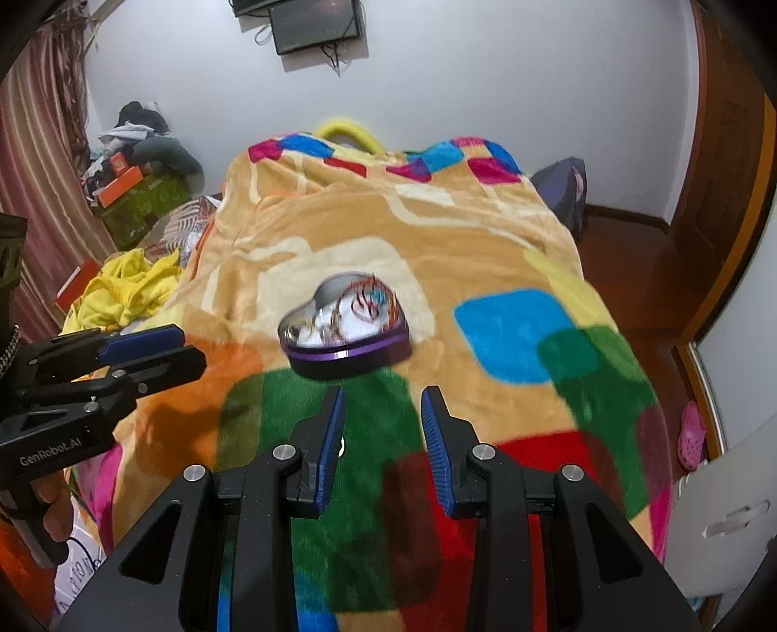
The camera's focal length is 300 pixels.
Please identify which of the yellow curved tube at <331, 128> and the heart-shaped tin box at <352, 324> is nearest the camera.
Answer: The heart-shaped tin box
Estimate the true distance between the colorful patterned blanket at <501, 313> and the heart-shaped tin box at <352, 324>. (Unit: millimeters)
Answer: Approx. 127 millimetres
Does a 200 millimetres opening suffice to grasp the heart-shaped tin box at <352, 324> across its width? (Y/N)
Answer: Y
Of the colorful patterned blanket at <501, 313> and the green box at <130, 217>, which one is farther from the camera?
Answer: The green box
